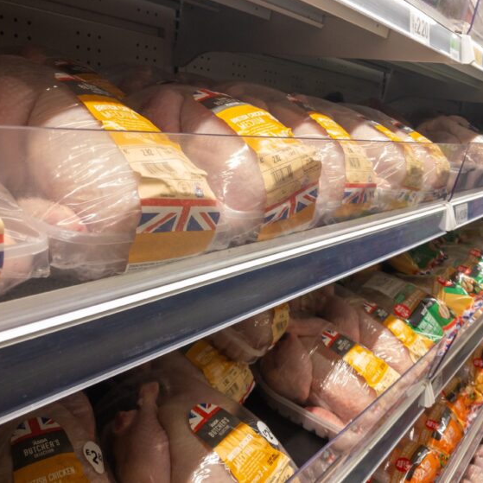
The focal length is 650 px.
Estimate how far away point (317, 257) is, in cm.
65.8
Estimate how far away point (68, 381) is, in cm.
42.8
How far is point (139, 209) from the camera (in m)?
0.494
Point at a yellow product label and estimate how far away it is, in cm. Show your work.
Location: (159, 179)
Endpoints: (64, 73), (199, 251)
Size in pixels = sqrt((199 - 64)^2 + (251 - 73)^2) = 223 px
Physical size: about 18.0 cm
Distance from the camera = focal length * physical size / size in pixels = 650 * 18.0 / 223 = 52.5 cm
